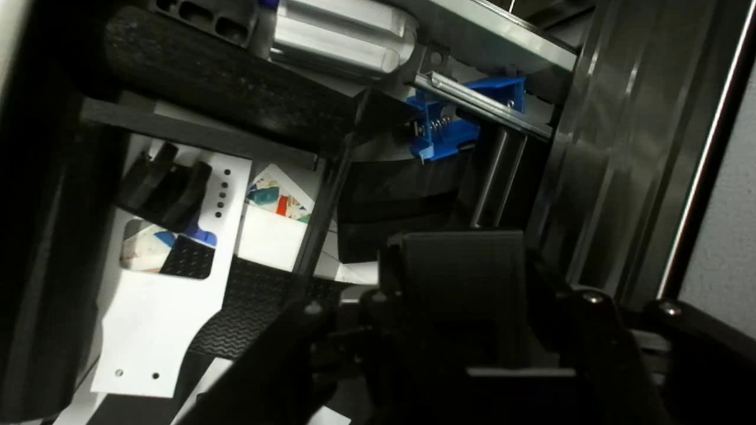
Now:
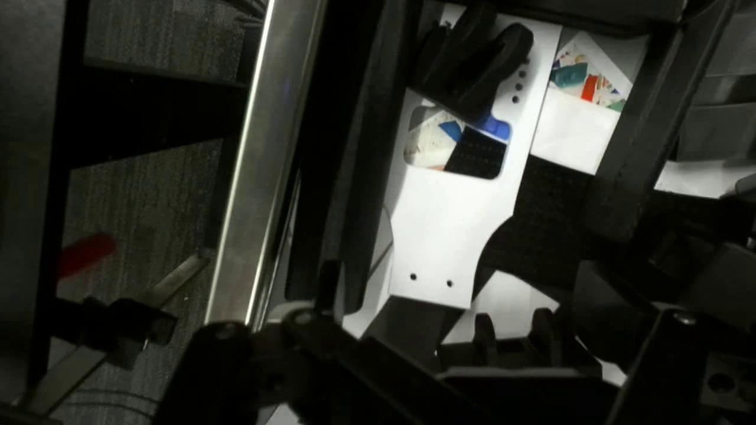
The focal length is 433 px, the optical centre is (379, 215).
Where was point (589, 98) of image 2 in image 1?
[283, 213]
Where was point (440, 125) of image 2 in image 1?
[156, 234]
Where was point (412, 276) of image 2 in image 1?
[118, 372]
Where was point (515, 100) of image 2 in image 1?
[218, 215]
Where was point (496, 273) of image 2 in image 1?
[215, 360]
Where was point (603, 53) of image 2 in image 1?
[290, 180]
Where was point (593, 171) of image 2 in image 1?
[290, 269]
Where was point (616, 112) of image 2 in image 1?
[304, 223]
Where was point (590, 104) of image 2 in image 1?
[283, 218]
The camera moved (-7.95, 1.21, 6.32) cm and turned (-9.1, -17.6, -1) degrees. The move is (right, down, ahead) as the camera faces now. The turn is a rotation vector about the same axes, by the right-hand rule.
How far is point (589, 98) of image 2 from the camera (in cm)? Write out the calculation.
Same point in image 1: (283, 213)
Lens distortion: small
With the camera's turn undone = (283, 213) rotated by (9.1, 17.6, 1) degrees = (418, 143)
Disparity in x = 418 - 589 = -171 px
Pixels from centre = 418 - 379 = 39 px
Depth = (focal length * move right - pixels from centre * move ahead) / disparity = (433 * (-7.95) - 39 * 6.32) / (-171) = (-3442.35 - 246.48) / (-171) = -3688.83 / (-171) = 21.6 cm
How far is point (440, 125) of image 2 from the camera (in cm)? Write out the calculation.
Same point in image 1: (156, 234)
Lens distortion: small
With the camera's turn undone = (156, 234) rotated by (9.1, 17.6, 1) degrees = (305, 164)
Disparity in x = 305 - 440 = -135 px
Pixels from centre = 305 - 379 = -74 px
Depth = (focal length * move right - pixels from centre * move ahead) / disparity = (433 * (-7.95) - (-74) * 6.32) / (-135) = (-3442.35 - (-467.68)) / (-135) = -2974.67 / (-135) = 22.0 cm
